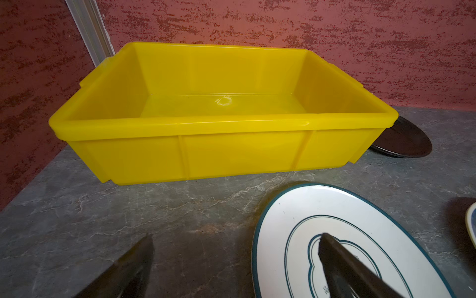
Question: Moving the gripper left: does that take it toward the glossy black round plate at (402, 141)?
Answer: no

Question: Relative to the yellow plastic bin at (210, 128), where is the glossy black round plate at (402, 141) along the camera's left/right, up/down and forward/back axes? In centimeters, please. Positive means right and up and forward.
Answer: [33.7, -0.5, 15.9]

